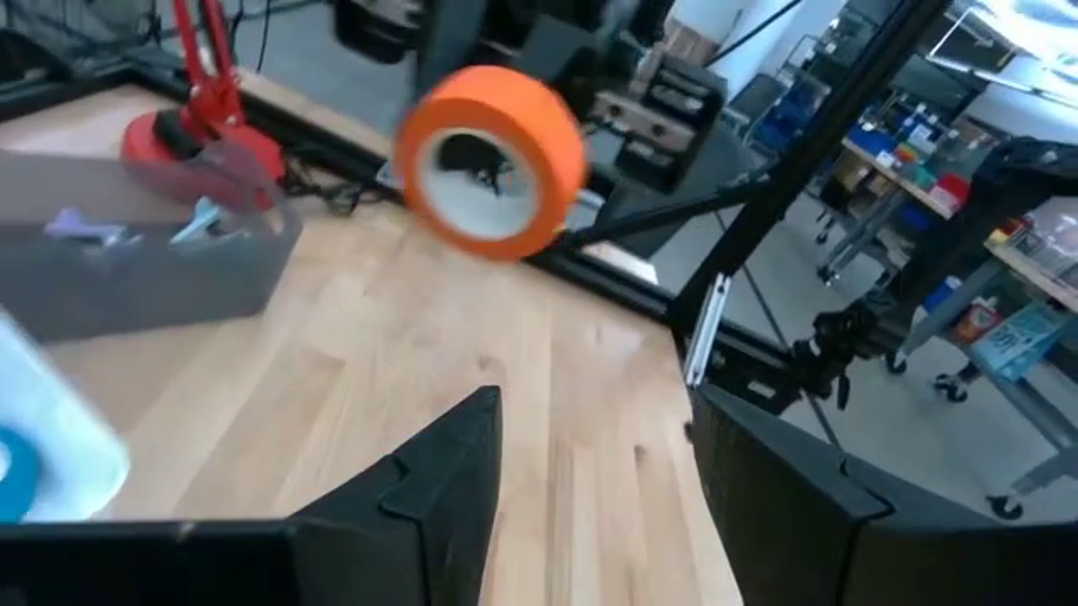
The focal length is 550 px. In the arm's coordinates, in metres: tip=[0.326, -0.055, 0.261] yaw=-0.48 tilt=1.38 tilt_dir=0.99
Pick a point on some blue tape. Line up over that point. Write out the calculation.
Blue tape: at (27, 472)
Spot straight below the gripper: below the picture
Gap right in the picture ≈ -0.170 m
Gap up in the picture ≈ 0.097 m
Picture right, in the arm's axes = (cos(yaw), sin(yaw)) = (cos(-0.48), sin(-0.48)) = (0.887, -0.462)
Picture up, in the arm's axes = (-sin(yaw), cos(yaw)) = (0.462, 0.887)
Move = gap right * picture right + gap up * picture up = -0.170 * (0.887, -0.462) + 0.097 * (0.462, 0.887) = (-0.106, 0.165) m
New position = tip + move = (0.326, -0.055) + (-0.106, 0.165) = (0.220, 0.110) m
Length of the move = sqrt((-0.106)^2 + 0.165^2) = 0.196 m
Lined up already (within 0.02 m)? 0.196 >= 0.02, so no
